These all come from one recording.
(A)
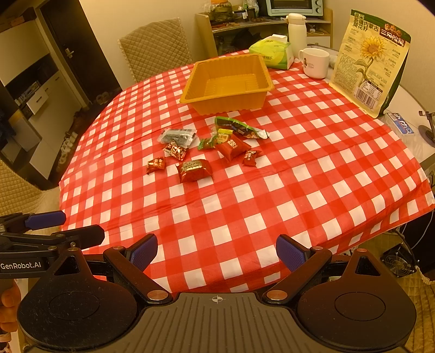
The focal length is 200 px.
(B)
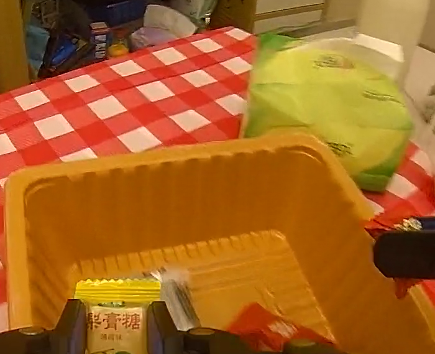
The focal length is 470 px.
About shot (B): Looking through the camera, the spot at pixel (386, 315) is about 9.8 inches away.
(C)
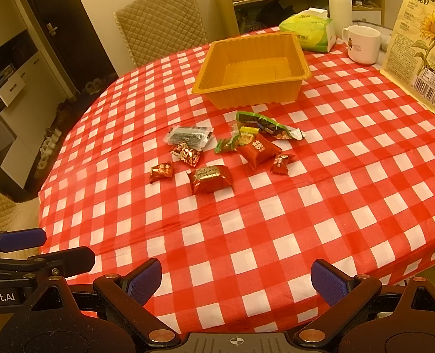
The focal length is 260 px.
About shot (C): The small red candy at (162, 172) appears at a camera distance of 16.3 inches.
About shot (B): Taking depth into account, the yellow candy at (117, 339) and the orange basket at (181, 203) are 6.6 inches apart.
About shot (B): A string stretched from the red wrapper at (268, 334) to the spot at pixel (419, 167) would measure 10.3 inches.
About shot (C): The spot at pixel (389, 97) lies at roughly 16.5 inches from the camera.
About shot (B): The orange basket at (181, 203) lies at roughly 11.9 inches from the camera.
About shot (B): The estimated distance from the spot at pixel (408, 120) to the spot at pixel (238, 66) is 9.0 inches.
